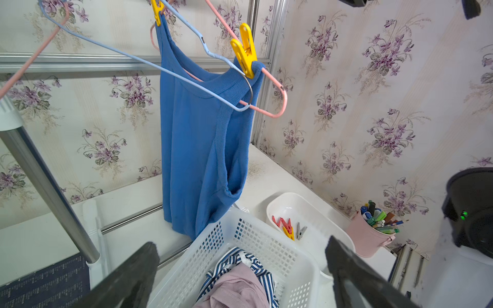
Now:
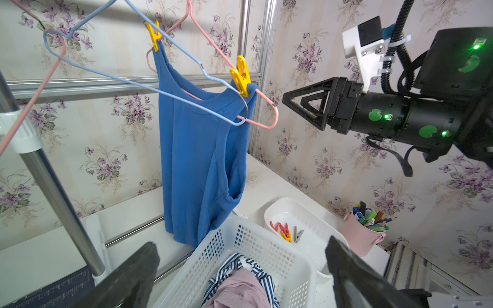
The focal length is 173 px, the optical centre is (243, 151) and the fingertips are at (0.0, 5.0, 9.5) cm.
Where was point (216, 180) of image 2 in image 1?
[215, 171]
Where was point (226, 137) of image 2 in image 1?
[227, 124]
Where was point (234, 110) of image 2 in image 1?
[236, 93]
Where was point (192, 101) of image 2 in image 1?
[192, 81]
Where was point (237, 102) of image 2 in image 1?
[240, 84]
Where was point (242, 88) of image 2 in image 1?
[246, 66]
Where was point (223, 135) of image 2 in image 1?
[224, 122]
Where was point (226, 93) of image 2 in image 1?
[229, 73]
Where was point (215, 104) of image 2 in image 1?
[217, 85]
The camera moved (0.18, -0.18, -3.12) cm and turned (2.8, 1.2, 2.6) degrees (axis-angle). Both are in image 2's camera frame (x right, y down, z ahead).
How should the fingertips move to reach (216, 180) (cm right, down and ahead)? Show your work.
Match in image 1: (215, 171)
Lens distortion: small
With the camera's turn undone = (215, 171) rotated by (-2.8, -1.2, -2.6) degrees = (212, 181)
Shift in x = 212 - 216 = -4 px, too small to triangulate
Depth ≈ 32.4 cm
Right of the camera ≈ -5.1 cm
Down from the camera ≈ 4.9 cm
Offset = (right, down, depth) - fingertips = (-5.1, 4.9, 32.4) - (0.0, 5.0, 9.5) = (-5.1, -0.1, 22.9) cm
Would the fingertips close on that exact spot? no
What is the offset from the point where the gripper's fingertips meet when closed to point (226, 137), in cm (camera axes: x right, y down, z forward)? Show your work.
Match in image 1: (227, 124)
Lens distortion: small
With the camera's turn undone = (227, 124) rotated by (-2.8, -1.2, -2.6) degrees = (222, 133)
Shift in x = 222 - 226 = -4 px, too small to triangulate
Depth ≈ 27.2 cm
Right of the camera = (x - centre x) * depth / focal length = (226 - 243) * 27.2 / 173 = -2.7 cm
Down from the camera = (y - centre y) * depth / focal length = (137 - 151) * 27.2 / 173 = -2.2 cm
Offset = (right, down, depth) - fingertips = (-2.7, -2.2, 27.2) - (0.0, 5.0, 9.5) = (-2.7, -7.2, 17.7) cm
Would the fingertips close on that exact spot? no
